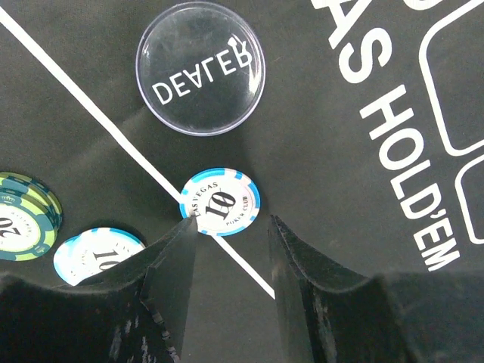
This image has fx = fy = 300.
Give the along-axis distance from the fingertip plane to the blue-and-white poker chip at <220, 202>.
=> The forward distance from the fingertips along the approach axis to the blue-and-white poker chip at <220, 202> is 0.7 cm.
what's the side-to-side gap from the fingers to the blue-and-white poker chip at <220, 202>
=> The lateral shift required before the jaws line up with the blue-and-white poker chip at <220, 202> is 0.6 cm left.
